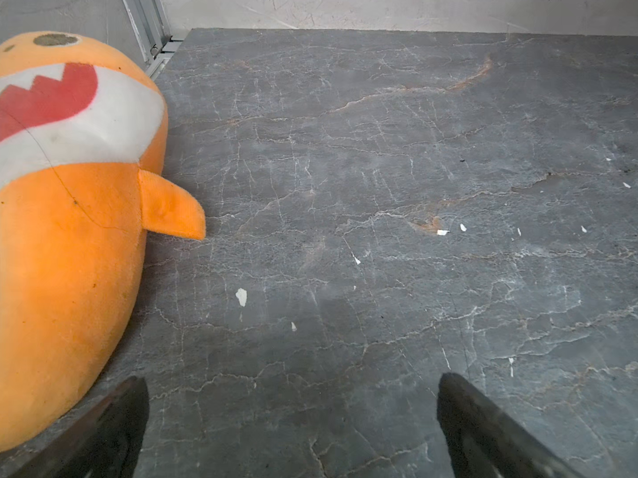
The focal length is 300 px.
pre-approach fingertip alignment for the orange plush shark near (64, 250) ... 10.1 cm to the left; 2.0 cm up.
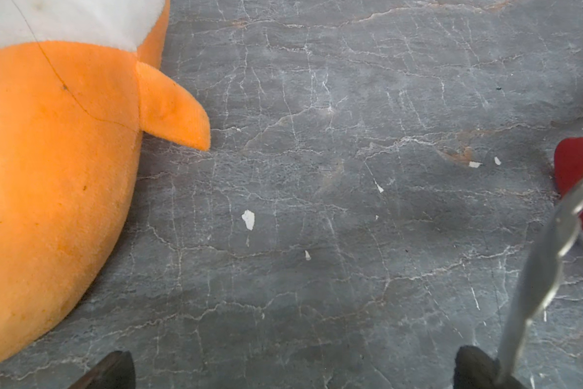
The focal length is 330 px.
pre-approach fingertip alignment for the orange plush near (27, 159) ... 9.6 cm to the left; 4.2 cm up.
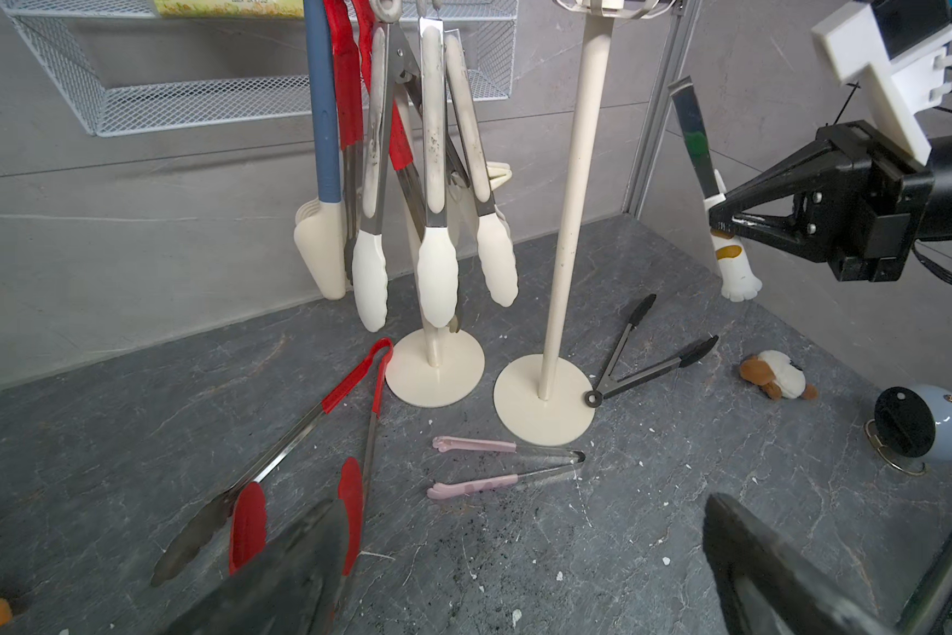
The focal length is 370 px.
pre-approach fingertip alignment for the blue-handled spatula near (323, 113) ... 15.4 cm to the left; 8.9 cm up.
